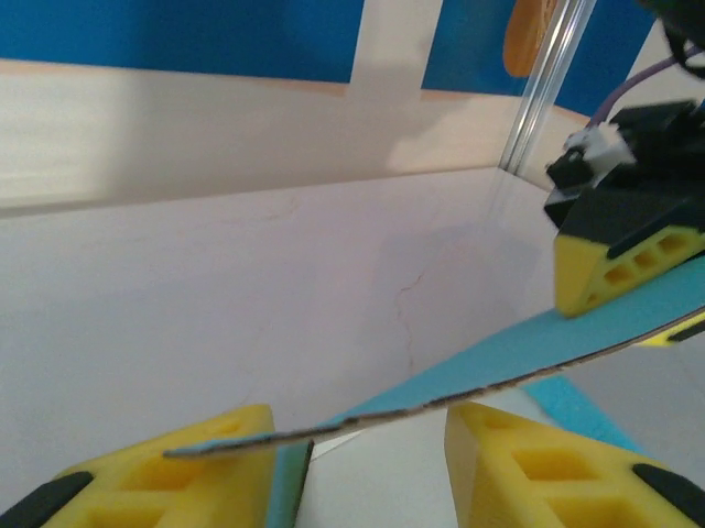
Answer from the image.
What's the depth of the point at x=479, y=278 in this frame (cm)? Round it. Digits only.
45
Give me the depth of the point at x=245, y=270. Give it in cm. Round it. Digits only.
38
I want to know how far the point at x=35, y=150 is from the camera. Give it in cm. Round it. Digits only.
39
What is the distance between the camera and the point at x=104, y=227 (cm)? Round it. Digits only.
40
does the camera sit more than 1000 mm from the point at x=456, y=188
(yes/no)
No.
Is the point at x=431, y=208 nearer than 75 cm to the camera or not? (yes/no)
Yes.
